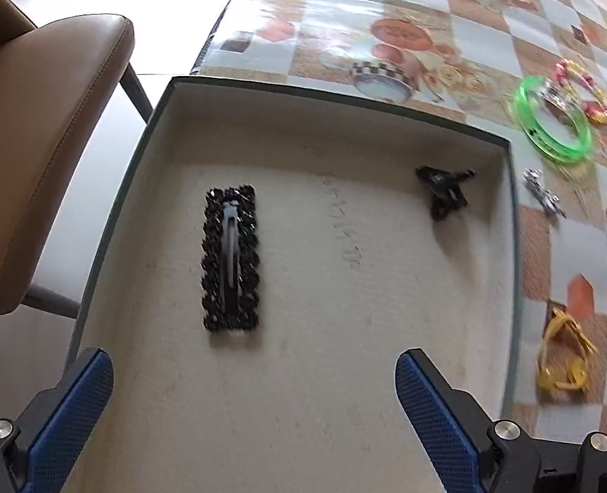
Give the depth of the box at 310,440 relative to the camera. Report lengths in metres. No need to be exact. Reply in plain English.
The camera sees the box at 310,440 at a depth of 0.17 m.
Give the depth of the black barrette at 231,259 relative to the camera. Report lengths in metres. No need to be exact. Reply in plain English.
The camera sees the black barrette at 231,259 at a depth of 0.19 m.
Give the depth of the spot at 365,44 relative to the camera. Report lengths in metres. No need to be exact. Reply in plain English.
The camera sees the spot at 365,44 at a depth of 0.26 m.
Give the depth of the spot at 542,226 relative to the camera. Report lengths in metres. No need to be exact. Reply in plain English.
The camera sees the spot at 542,226 at a depth of 0.22 m.
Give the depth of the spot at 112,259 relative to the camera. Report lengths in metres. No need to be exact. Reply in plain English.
The camera sees the spot at 112,259 at a depth of 0.17 m.
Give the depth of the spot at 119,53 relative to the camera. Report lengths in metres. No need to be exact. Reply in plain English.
The camera sees the spot at 119,53 at a depth of 0.43 m.
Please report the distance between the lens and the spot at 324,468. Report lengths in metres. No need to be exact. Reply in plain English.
Looking through the camera, the spot at 324,468 is about 0.16 m away.
